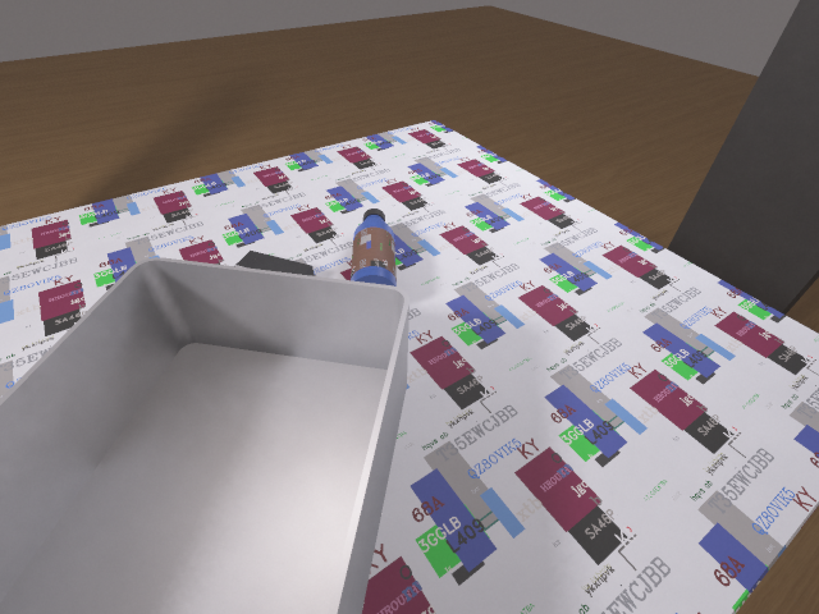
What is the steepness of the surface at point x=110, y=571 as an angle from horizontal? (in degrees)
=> 0
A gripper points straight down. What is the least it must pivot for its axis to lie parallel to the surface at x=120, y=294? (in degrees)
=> 1
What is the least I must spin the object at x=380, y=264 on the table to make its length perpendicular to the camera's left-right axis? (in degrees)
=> 4
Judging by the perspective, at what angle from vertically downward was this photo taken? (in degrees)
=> 46
